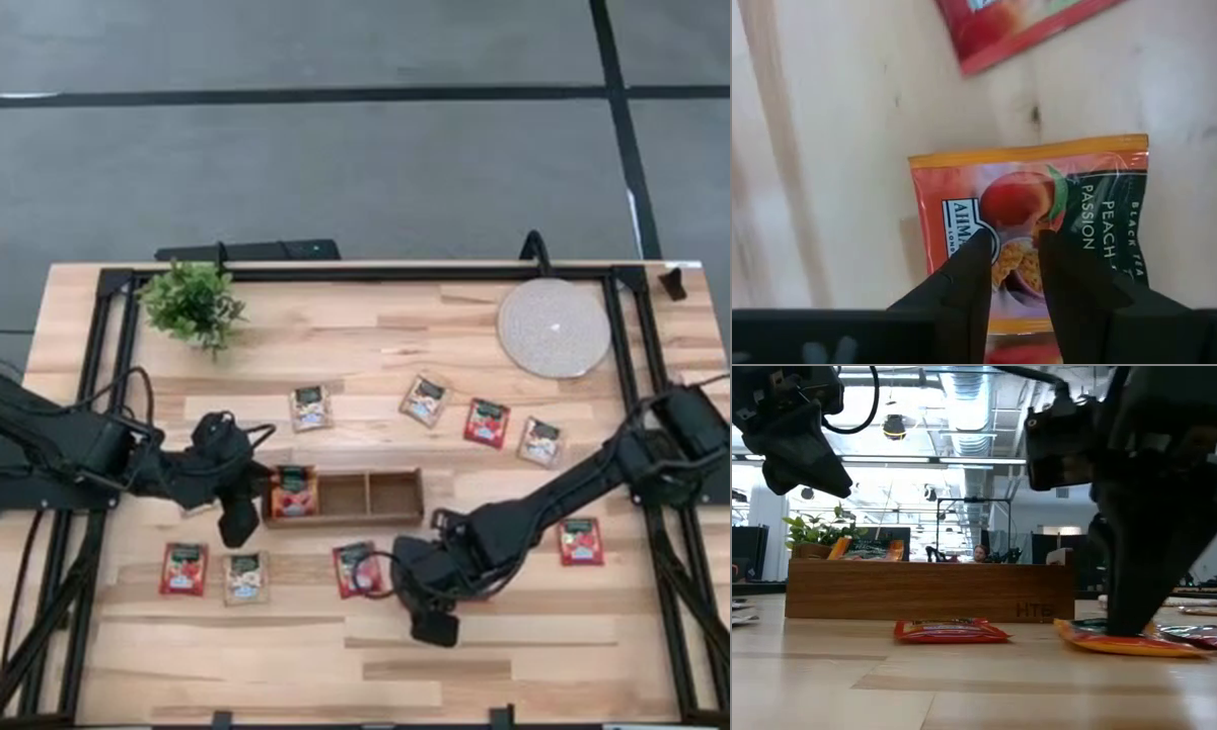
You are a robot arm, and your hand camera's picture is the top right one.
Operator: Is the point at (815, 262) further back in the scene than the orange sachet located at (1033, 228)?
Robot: Yes
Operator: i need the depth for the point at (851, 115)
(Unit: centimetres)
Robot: 11.9 cm
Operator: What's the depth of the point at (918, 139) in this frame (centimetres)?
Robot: 11.4 cm
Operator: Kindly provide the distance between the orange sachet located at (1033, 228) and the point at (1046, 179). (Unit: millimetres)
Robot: 16 mm
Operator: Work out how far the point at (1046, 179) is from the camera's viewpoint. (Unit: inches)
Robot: 4.0 in
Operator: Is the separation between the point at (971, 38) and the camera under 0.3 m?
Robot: Yes
